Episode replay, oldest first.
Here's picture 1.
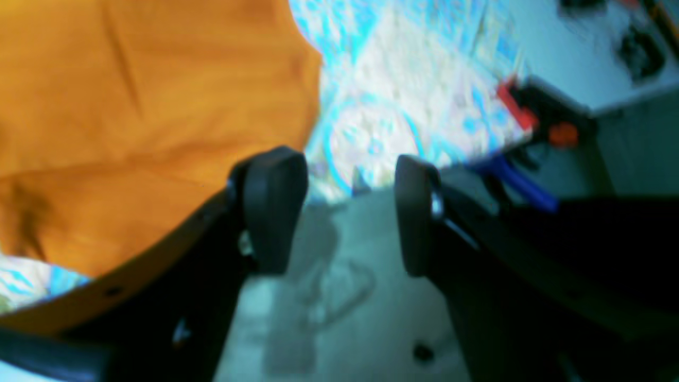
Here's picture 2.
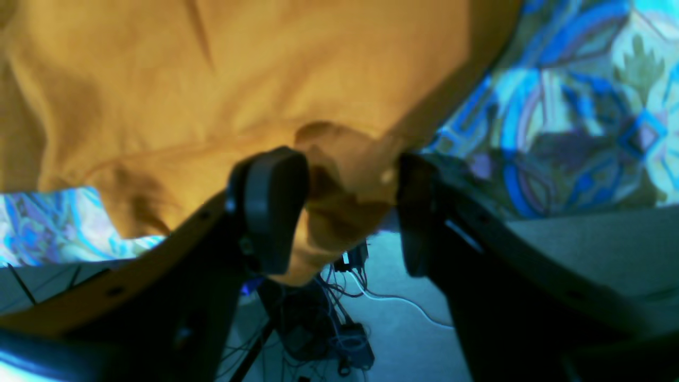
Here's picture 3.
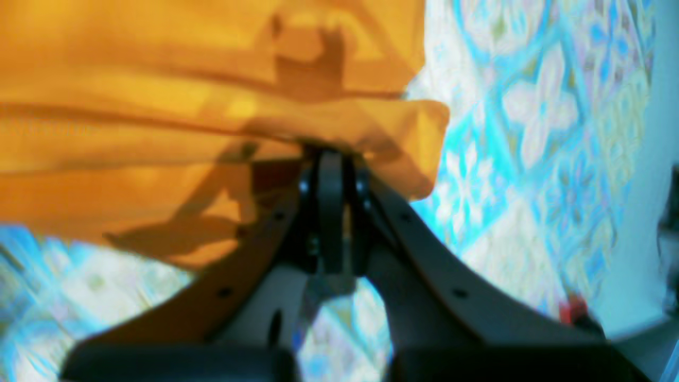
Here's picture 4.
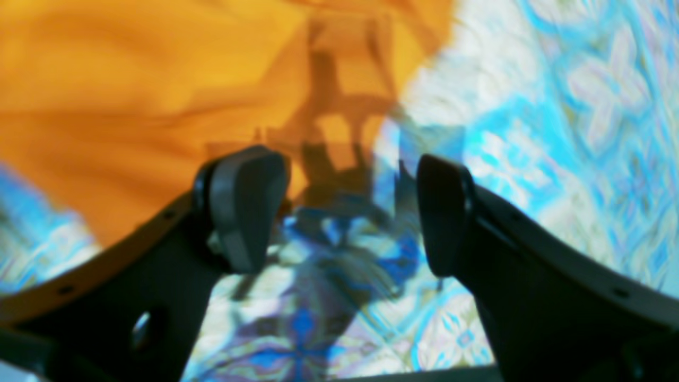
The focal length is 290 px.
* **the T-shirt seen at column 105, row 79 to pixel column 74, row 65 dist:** 13 mm.
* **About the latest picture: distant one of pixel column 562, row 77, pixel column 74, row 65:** Pixel column 562, row 77.
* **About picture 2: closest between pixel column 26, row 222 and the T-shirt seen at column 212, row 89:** The T-shirt seen at column 212, row 89.
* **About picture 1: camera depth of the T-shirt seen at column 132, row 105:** 178 mm.
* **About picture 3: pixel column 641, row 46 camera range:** 256 mm.
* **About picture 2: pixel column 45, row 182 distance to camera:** 160 mm.
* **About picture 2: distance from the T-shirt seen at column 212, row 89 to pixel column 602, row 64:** 150 mm.
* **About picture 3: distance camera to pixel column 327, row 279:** 194 mm.
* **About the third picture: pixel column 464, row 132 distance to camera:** 208 mm.
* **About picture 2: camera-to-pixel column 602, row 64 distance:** 95 mm.
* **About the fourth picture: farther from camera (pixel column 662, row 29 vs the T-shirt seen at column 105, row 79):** Pixel column 662, row 29.
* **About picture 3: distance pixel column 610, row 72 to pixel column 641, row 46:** 46 mm.
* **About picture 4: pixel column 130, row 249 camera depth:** 65 mm.
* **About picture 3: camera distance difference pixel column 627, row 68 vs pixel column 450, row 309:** 200 mm.
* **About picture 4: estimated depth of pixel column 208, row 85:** 142 mm.
